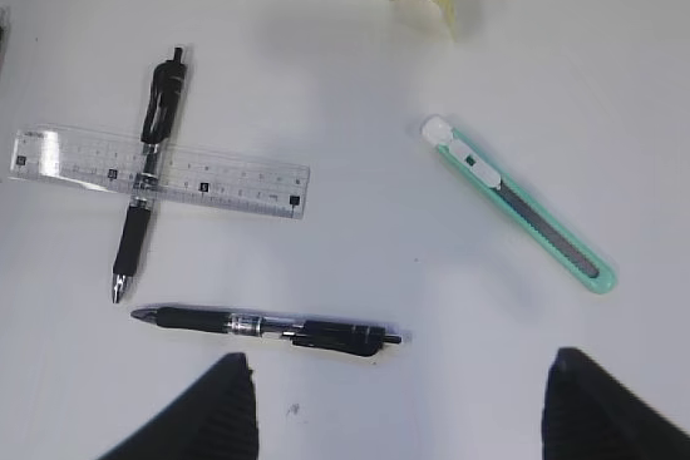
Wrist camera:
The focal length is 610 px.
lateral move to align with the pen located at (168, 75) = left: 12.2 centimetres
Up or down in image to aim the gripper at the pen located at (168, 75) = up
the ruler sideways distance from gripper = left: 18.6 centimetres
the mint-green utility knife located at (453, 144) lateral side vs the fingertips = right
the mint-green utility knife distance from viewpoint = 32.3 centimetres
